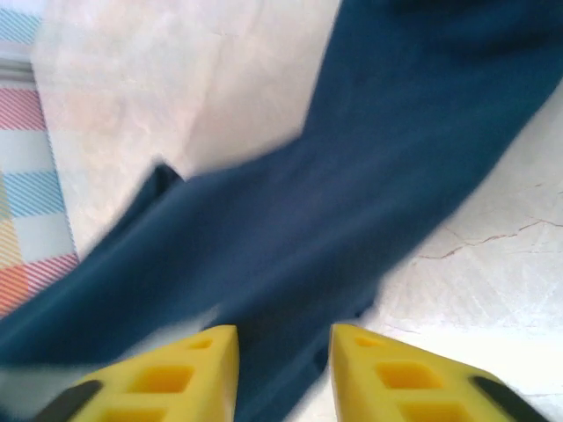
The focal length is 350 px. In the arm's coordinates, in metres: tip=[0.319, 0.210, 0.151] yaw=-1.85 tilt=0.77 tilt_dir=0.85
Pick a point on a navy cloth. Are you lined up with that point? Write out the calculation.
Navy cloth: at (286, 237)
Going straight down, the gripper lands at: (445, 242)
Gap right in the image ~ -0.089 m
Gap up in the image ~ -0.003 m
Image right, in the arm's axes = (cos(yaw), sin(yaw)) = (cos(-1.85), sin(-1.85)) = (-0.276, -0.961)
Image up, in the arm's axes = (-sin(yaw), cos(yaw)) = (0.961, -0.276)
Move = gap right * image right + gap up * image up = -0.089 * (-0.276, -0.961) + (-0.003) * (0.961, -0.276) = (0.022, 0.086) m
New position = tip + move = (0.319, 0.210) + (0.022, 0.086) = (0.341, 0.296) m
Length of the move = sqrt(0.022**2 + 0.086**2) = 0.089 m
Lined up (within 0.02 m)? 0.089 >= 0.02, so no
